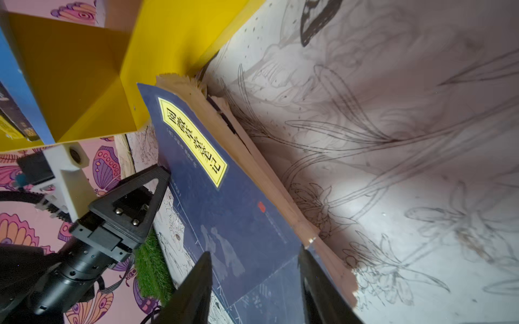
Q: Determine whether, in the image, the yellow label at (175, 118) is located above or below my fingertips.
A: The yellow label at (175, 118) appears above the fingertips in the image.
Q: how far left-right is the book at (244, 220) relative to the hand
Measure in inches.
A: Probably 0.3 inches left.
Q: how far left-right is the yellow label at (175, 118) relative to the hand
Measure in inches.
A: Probably 2.8 inches left.
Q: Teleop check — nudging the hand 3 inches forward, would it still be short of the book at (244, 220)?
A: No
